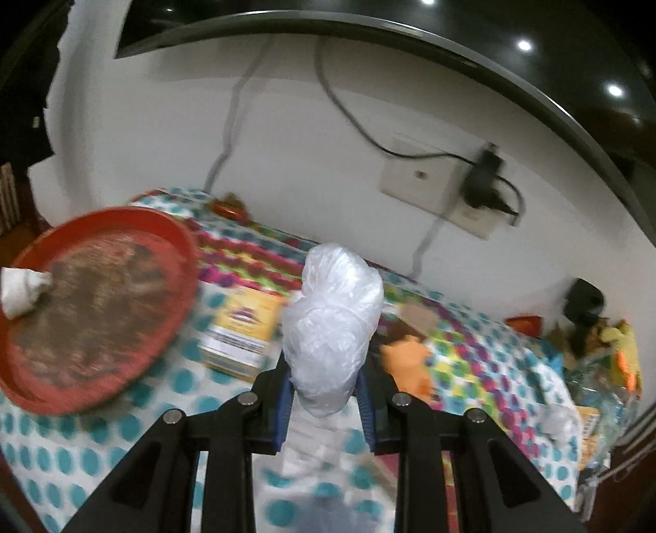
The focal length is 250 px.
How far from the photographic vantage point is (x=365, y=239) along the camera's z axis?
375 millimetres

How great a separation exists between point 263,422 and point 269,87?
0.389 m

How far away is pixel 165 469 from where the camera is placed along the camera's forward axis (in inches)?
1.64

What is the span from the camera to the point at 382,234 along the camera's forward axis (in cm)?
36.2

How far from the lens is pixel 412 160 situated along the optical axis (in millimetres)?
282

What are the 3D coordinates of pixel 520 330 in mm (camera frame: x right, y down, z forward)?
(363, 87, 353)

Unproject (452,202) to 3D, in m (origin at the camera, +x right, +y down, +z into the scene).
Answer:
(0.173, -0.108, 0.293)

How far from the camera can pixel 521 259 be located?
0.301 metres

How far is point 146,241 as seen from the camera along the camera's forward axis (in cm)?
30.1

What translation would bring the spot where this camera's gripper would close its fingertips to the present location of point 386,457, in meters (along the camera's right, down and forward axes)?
(0.046, 0.092, 0.020)

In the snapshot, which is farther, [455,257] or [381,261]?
[381,261]

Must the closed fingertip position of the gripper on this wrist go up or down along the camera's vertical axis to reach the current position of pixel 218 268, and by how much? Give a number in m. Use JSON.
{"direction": "up", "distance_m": 0.055}

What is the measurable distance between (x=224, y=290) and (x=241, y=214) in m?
0.174

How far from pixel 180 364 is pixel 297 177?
29.3 cm

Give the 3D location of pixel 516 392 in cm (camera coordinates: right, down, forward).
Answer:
(27.1, 15.4, 25.1)

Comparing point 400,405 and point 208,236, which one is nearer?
point 400,405

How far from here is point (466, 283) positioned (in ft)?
1.176

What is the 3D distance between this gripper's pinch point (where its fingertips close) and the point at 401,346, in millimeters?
119

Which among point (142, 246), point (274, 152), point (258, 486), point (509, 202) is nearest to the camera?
point (258, 486)

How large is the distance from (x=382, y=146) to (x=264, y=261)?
0.725ft

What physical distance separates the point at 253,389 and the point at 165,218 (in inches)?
12.40

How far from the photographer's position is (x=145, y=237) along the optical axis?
305 millimetres

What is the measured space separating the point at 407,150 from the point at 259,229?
9.93 inches

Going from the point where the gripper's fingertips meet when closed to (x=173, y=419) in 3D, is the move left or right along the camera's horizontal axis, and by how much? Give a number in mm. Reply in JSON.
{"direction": "left", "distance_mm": 49}

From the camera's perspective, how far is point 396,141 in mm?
277

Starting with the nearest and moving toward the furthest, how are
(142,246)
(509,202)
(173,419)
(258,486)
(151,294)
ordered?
(173,419) < (258,486) < (151,294) < (509,202) < (142,246)
